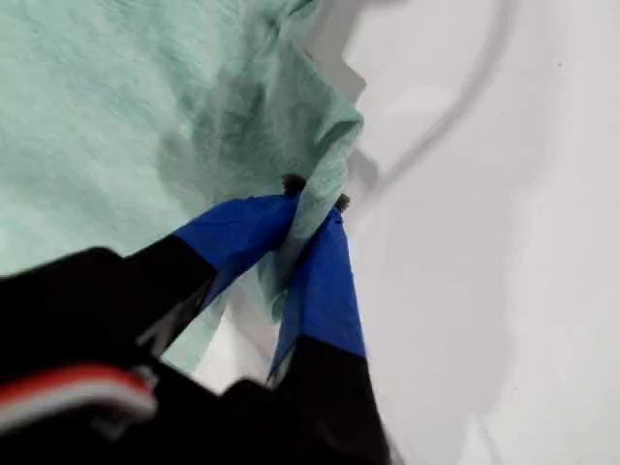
<question>Which is more close to camera, the point at [417, 254] or the point at [515, 35]?</question>
<answer>The point at [515, 35].</answer>
<question>I want to know how far the point at [338, 22] is from the camera. A rough figure will do.</question>
<answer>21 cm.</answer>
<question>Give the depth of the point at [332, 46] relative to the camera. A rough figure will do.</question>
<answer>22 cm.</answer>
<question>Depth to the point at [569, 144], please. A rough figure will do.</question>
<answer>21 cm.</answer>
<question>Please compute the straight-line distance between the point at [607, 20] and the point at [417, 254]. A rough figure will do.</question>
<answer>13 cm.</answer>
<question>Find the distance between the point at [607, 20] and the camera. A rough figure will do.</question>
<answer>19 cm.</answer>
<question>Is the point at [396, 77] at less than 10 cm from the camera? Reply YES or NO.</question>
<answer>NO.</answer>
